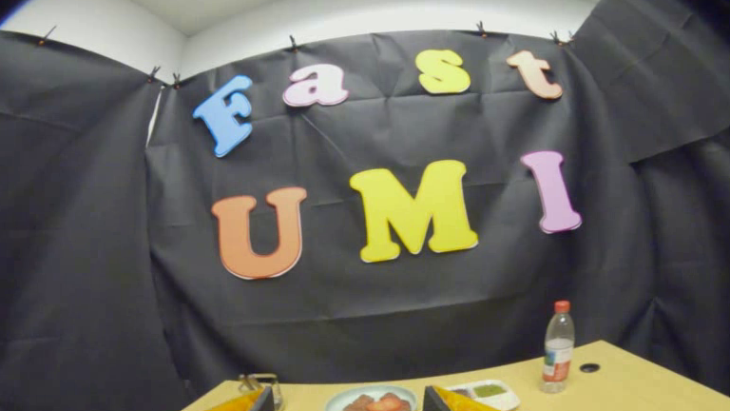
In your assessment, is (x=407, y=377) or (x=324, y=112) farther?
(x=324, y=112)

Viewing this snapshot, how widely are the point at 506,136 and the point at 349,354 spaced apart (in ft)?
3.161

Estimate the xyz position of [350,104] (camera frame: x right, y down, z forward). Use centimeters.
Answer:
(-4.9, -41.1, 102.1)

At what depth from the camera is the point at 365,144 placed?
0.981 meters

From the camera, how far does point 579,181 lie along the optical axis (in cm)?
89.1

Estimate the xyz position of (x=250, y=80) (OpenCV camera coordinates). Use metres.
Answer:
(-0.444, -0.597, 1.074)

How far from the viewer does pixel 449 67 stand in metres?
1.033

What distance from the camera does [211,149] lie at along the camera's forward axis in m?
1.013

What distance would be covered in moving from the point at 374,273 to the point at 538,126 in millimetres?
842

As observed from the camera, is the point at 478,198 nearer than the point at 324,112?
Yes

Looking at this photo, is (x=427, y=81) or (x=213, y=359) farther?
(x=427, y=81)

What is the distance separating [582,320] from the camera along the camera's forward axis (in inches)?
30.82

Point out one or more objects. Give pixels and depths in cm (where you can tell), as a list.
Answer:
- pale round plate [371,408]: 50.6 cm
- plastic bottle [558,348]: 46.5 cm
- small white tray [491,395]: 49.1 cm
- wooden table [624,407]

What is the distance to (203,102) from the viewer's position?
1.064 metres

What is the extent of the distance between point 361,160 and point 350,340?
0.636 meters

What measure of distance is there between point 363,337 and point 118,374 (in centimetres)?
79.9

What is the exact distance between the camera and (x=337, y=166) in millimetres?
969

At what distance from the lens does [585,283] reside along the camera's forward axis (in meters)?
0.813
